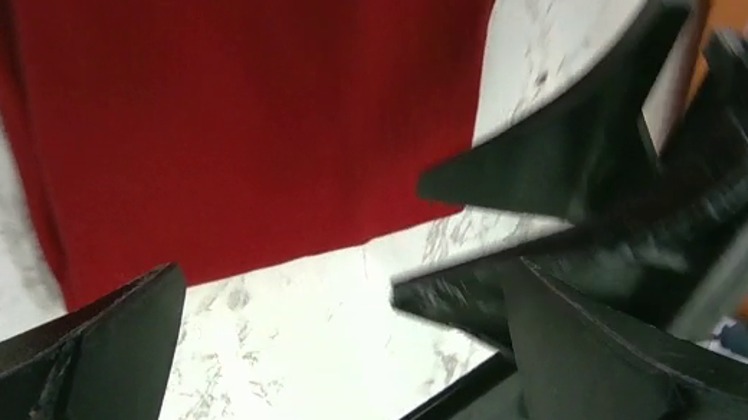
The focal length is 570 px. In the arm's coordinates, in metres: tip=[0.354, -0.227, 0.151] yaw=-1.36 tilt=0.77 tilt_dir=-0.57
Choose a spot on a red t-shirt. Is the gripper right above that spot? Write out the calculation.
Red t-shirt: pixel (239, 43)
Where the gripper would land: (188, 168)
Error right in the picture ≈ 0.027 m
Error up in the picture ≈ 0.050 m
Picture right, in the arm's axes = (cos(yaw), sin(yaw)) = (cos(-1.36), sin(-1.36)) = (0.209, -0.978)
Picture up, in the arm's axes = (-sin(yaw), cos(yaw)) = (0.978, 0.209)
Move = error right * picture right + error up * picture up = 0.027 * (0.209, -0.978) + 0.050 * (0.978, 0.209) = (0.055, -0.016) m
Target = tip + move = (0.354, -0.227) + (0.055, -0.016) = (0.409, -0.243) m
Distance to move = sqrt(0.055^2 + (-0.016)^2) = 0.057 m
Lined up (within 0.02 m)? 0.057 >= 0.02, so no
